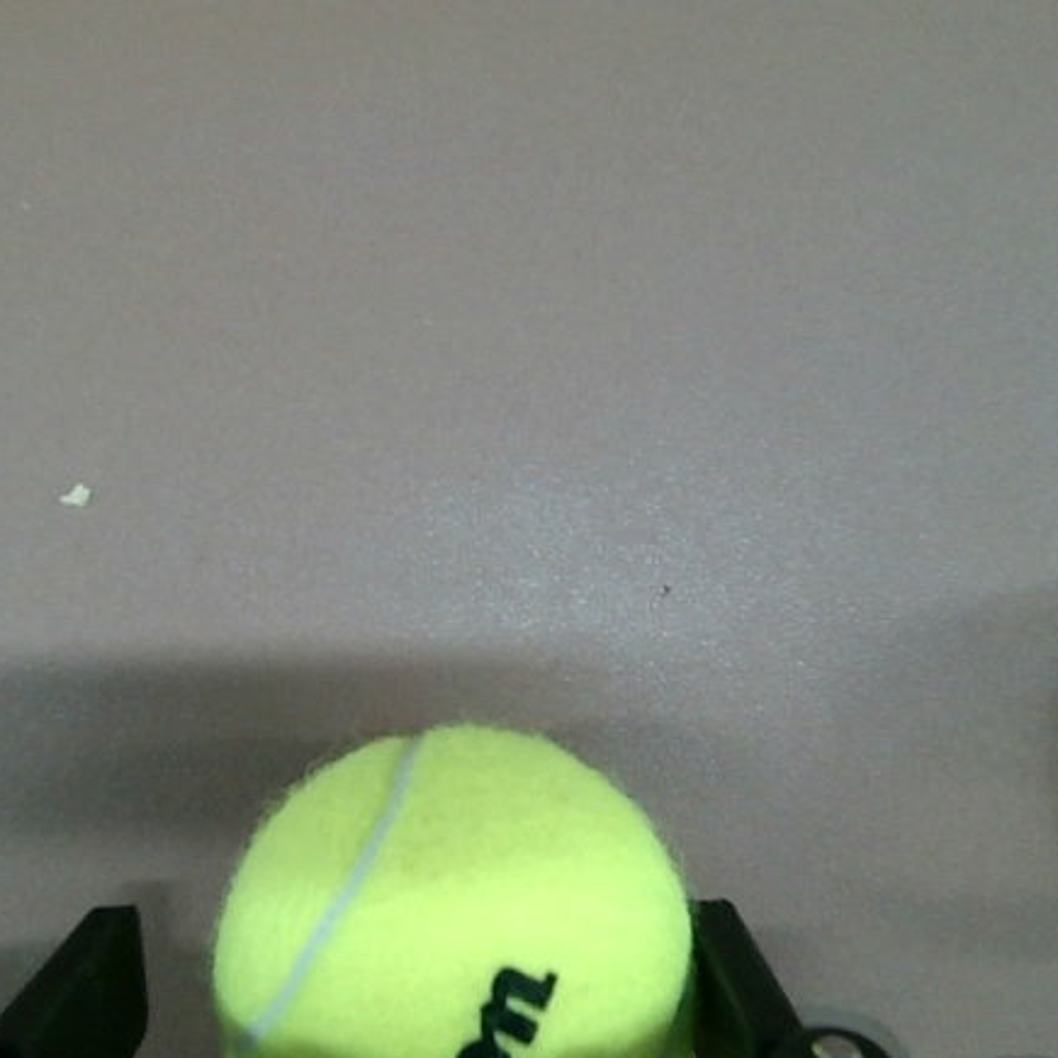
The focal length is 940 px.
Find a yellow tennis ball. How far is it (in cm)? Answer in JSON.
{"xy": [453, 947], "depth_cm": 10.7}
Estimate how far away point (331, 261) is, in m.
0.177
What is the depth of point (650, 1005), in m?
0.113
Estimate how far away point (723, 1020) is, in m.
0.127
